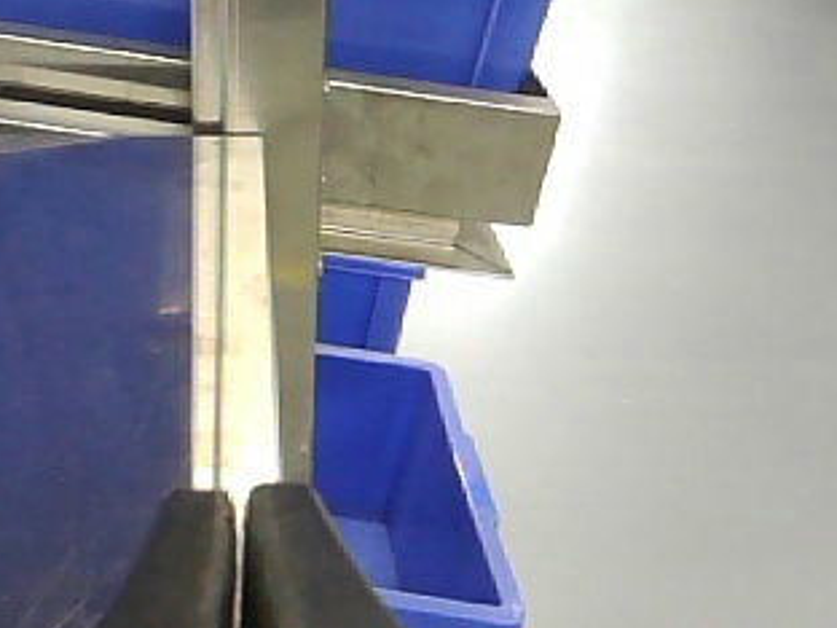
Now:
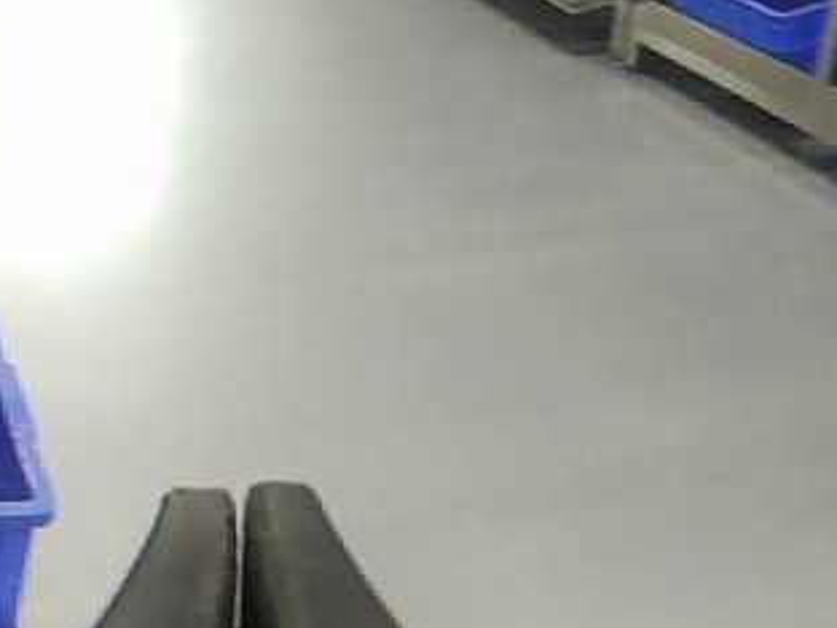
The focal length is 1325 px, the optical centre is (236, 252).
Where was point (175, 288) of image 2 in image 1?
[600, 347]
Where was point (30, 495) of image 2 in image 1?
[498, 599]
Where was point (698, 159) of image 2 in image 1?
out of view
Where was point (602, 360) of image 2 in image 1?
out of view
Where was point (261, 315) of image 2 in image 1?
[699, 392]
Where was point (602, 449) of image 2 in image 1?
out of view
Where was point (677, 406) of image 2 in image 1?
out of view
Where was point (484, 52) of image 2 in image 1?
out of view
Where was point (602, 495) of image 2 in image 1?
out of view
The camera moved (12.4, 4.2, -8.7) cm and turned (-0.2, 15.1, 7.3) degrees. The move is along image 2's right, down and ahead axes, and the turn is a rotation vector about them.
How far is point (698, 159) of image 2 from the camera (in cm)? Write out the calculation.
Same point in image 1: out of view, so can't triangulate
Depth: about 270.3 cm
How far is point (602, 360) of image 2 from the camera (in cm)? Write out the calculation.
Same point in image 1: out of view, so can't triangulate
Depth: about 200.5 cm
